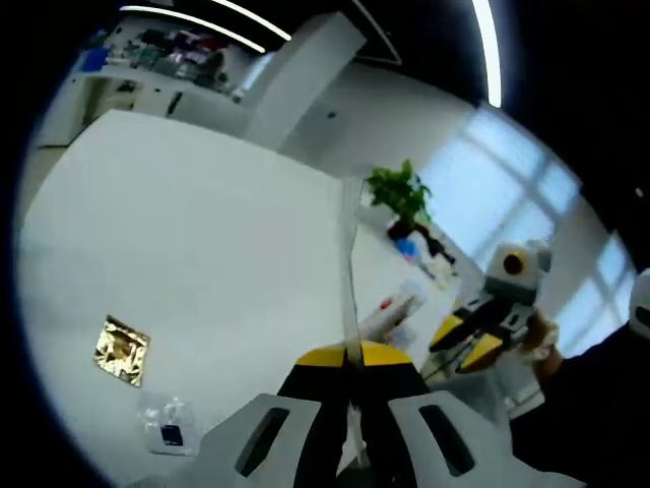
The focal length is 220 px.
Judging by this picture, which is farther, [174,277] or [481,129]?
[481,129]

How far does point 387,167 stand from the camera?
248.7cm

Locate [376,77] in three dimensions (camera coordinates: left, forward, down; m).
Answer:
(-0.467, 2.441, -2.581)

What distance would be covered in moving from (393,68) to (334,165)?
1.84 m

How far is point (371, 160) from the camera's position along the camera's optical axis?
2576mm

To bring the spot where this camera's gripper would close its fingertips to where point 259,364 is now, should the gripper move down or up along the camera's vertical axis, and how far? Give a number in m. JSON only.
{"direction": "down", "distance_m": 0.087}

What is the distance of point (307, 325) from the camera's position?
1.065 ft

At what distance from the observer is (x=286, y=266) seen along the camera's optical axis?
408 millimetres

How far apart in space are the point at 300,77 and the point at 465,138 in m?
2.09

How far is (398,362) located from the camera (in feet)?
0.26

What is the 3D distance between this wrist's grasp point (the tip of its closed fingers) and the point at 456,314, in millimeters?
144

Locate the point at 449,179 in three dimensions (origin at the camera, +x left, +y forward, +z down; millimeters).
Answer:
(-1185, 2155, -806)

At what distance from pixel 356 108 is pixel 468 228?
2201 millimetres

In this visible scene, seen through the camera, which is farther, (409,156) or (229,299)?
(409,156)

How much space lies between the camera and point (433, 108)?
2146 mm

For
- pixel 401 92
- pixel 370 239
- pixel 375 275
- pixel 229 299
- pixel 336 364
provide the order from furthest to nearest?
1. pixel 401 92
2. pixel 370 239
3. pixel 375 275
4. pixel 229 299
5. pixel 336 364

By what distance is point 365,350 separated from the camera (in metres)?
0.09

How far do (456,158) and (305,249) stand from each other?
7.750ft

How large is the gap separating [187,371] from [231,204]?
37.8cm

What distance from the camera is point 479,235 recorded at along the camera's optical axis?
2033 millimetres

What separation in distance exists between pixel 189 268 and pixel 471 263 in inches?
94.18

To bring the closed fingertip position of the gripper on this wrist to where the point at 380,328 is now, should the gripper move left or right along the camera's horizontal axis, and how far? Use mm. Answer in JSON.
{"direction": "right", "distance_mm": 39}

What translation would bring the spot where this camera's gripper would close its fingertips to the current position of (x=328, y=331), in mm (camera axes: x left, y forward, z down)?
(25, 218, 85)

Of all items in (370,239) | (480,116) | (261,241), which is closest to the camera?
(261,241)

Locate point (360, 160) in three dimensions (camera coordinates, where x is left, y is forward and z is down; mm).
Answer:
(-196, 2646, -1179)

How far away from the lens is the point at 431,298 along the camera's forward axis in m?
0.80

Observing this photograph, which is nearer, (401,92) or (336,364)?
(336,364)
